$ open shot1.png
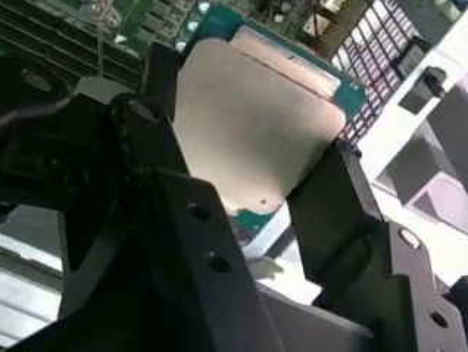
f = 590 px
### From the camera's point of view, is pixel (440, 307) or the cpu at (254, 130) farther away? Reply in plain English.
It's the cpu at (254, 130).

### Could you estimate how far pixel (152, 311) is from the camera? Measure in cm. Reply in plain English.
I'd say 7.9 centimetres.

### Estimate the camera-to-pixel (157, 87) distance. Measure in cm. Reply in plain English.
About 13.0 centimetres.

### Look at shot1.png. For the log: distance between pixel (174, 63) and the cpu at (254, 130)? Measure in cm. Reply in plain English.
Close to 2.6 centimetres.

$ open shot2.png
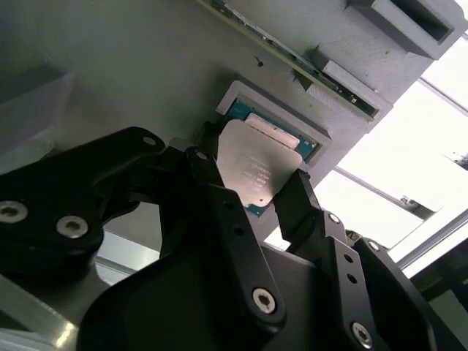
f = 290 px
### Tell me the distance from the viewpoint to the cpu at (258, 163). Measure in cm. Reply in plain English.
Maybe 14.8 centimetres.

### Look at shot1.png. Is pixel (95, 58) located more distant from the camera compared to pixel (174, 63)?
Yep.

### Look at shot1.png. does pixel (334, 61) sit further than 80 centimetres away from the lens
Nope.

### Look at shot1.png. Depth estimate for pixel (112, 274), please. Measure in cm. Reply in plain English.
Maybe 9.5 centimetres.

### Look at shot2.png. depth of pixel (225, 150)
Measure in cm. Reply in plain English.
Roughly 14.4 centimetres.

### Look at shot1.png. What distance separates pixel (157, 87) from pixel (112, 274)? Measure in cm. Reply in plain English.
It comes to 5.0 centimetres.

